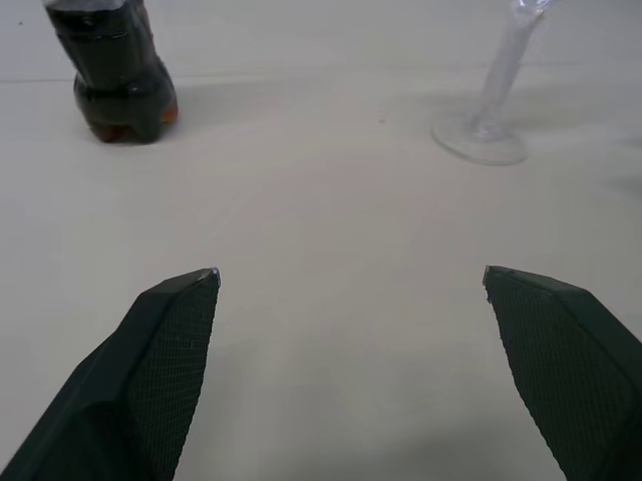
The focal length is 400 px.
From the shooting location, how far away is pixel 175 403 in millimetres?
71

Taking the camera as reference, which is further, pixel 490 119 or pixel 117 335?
pixel 490 119

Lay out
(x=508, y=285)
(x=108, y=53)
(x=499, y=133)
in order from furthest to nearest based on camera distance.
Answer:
(x=499, y=133) > (x=108, y=53) > (x=508, y=285)

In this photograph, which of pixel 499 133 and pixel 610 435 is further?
pixel 499 133

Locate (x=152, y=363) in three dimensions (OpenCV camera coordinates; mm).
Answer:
(-28, 20, 64)

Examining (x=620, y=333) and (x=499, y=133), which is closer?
(x=620, y=333)

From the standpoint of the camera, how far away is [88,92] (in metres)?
0.22

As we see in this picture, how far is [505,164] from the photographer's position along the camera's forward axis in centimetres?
25.8

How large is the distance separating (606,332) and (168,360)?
75mm

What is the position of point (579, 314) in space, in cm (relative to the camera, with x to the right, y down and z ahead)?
(4.6, 1.3, 7.0)

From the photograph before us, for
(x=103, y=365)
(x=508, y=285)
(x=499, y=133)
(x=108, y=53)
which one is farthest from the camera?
(x=499, y=133)

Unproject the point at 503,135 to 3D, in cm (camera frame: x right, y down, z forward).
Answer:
(13.0, -7.6, 28.2)

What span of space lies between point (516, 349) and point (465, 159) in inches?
7.69

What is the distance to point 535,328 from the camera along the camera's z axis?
0.264 ft

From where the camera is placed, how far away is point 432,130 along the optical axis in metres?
0.28

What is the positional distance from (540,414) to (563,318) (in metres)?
0.02

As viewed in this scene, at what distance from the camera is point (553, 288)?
0.08 meters

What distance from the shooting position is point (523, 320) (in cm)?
8.5

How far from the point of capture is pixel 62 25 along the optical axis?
0.20 meters

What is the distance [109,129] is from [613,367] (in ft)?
0.86

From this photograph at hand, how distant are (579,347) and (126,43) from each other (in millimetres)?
239

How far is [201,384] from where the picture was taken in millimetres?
86

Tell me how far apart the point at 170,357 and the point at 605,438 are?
7.3 cm
